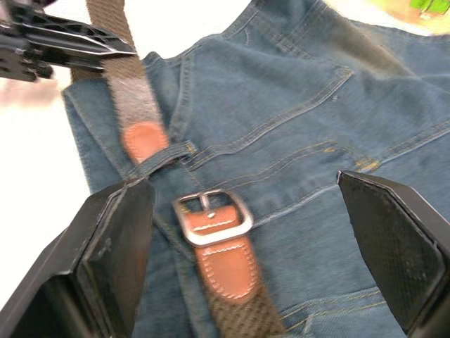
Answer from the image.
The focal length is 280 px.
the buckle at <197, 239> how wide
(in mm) 44
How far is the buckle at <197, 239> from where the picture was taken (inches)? 6.4
